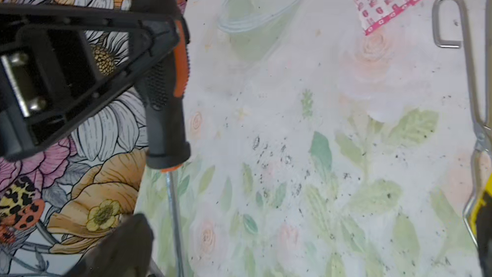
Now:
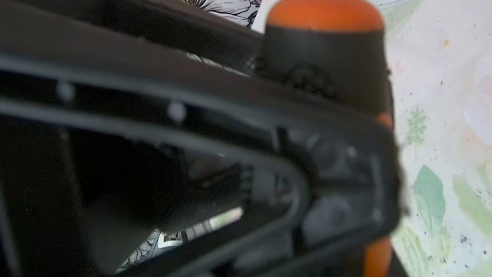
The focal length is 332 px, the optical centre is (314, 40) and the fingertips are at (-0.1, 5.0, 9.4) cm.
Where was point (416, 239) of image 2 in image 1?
[316, 190]
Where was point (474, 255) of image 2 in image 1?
[353, 184]
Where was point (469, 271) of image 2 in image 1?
[351, 197]
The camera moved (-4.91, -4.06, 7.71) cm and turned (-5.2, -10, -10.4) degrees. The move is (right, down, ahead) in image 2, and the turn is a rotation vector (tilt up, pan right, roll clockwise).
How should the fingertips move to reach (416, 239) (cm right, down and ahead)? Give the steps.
Match in image 1: (316, 190)
Lens distortion: small
With the camera's turn undone = (316, 190) rotated by (5.2, 10, 10.4) degrees = (349, 159)
Disparity in y = 159 - 239 = -80 px
Pixels from centre = 159 - 40 = 119 px
Depth = (focal length * move down - pixels from centre * move ahead) / disparity = (332 * (-4.06) - 119 * 7.71) / (-80) = (-1347.92 - 917.49) / (-80) = -2265.41 / (-80) = 28.3 cm
Right of the camera ≈ 8.8 cm
Down from the camera ≈ 15.8 cm
Offset = (right, down, depth) - fingertips = (8.8, 15.8, 28.3) - (-0.1, 5.0, 9.4) = (8.9, 10.8, 18.9) cm
Between the fingers? no
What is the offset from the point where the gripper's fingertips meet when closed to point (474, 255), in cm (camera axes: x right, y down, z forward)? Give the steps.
Match in image 1: (353, 184)
Lens distortion: small
With the camera's turn undone = (353, 184) rotated by (5.2, 10, 10.4) degrees = (387, 163)
Disparity in y = 163 - 255 = -92 px
Pixels from centre = 163 - 40 = 123 px
Depth = (focal length * move down - pixels from centre * move ahead) / disparity = (332 * (-4.06) - 123 * 7.71) / (-92) = (-1347.92 - 948.33) / (-92) = -2296.25 / (-92) = 25.0 cm
Right of the camera ≈ 12.1 cm
Down from the camera ≈ 15.1 cm
Offset = (right, down, depth) - fingertips = (12.1, 15.1, 25.0) - (-0.1, 5.0, 9.4) = (12.2, 10.1, 15.6) cm
Between the fingers? no
